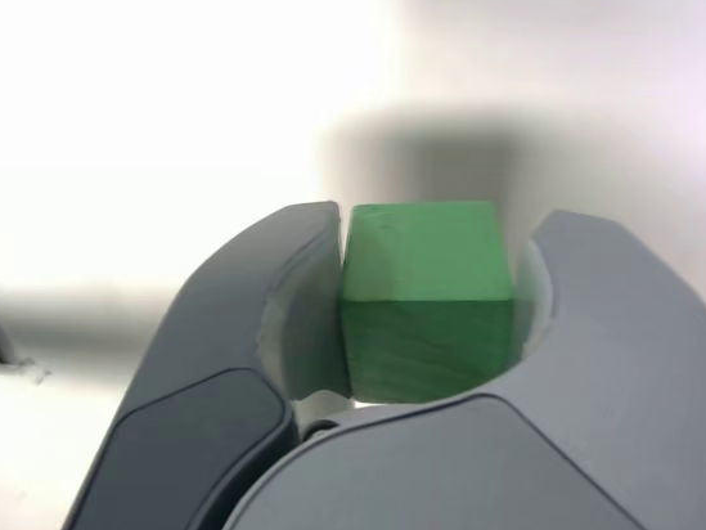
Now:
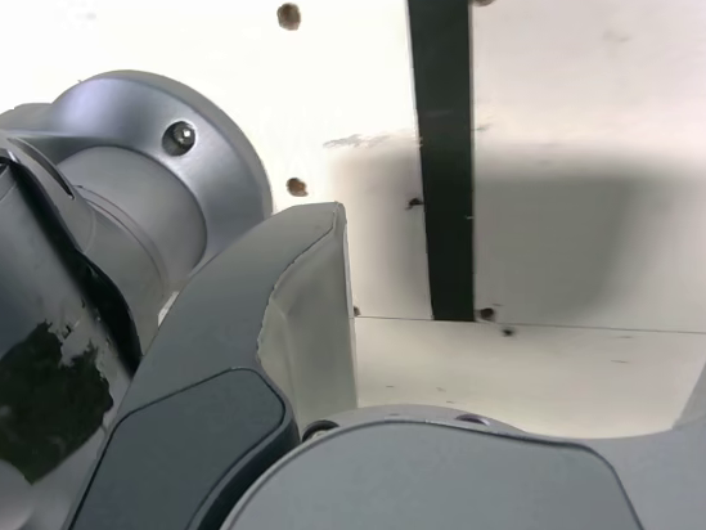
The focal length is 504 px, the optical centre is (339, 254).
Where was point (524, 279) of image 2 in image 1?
[28, 348]
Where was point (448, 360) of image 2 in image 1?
[16, 395]
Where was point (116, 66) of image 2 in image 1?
out of view
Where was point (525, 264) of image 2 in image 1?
[23, 340]
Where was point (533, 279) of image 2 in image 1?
[33, 348]
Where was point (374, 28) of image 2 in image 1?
out of view
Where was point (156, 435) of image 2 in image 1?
on the gripper
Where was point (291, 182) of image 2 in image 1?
out of view
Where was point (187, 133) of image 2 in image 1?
out of view
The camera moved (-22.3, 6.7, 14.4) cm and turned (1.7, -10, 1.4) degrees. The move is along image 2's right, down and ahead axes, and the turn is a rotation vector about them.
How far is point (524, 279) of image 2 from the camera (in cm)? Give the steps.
In image 1: (28, 348)
Lens distortion: small
With the camera's turn undone = (28, 348) rotated by (-1.7, 10, -1.4) degrees = (140, 361)
Shift in x = 140 - 524 = -384 px
Pixels from centre = 140 - 339 = -199 px
Depth = (focal length * move right - pixels from centre * move ahead) / shift = (504 * (-22.3) - (-199) * 14.4) / (-384) = (-11239.2 - (-2865.6)) / (-384) = -8373.6 / (-384) = 21.8 cm
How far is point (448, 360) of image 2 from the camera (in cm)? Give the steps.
In image 1: (16, 395)
Lens distortion: small
With the camera's turn undone = (16, 395) rotated by (-1.7, 10, -1.4) degrees = (130, 404)
Shift in x = 130 - 448 = -318 px
Pixels from centre = 130 - 339 = -209 px
Depth = (focal length * move right - pixels from centre * move ahead) / shift = (504 * (-22.3) - (-209) * 14.4) / (-318) = (-11239.2 - (-3009.6)) / (-318) = -8229.6 / (-318) = 25.9 cm
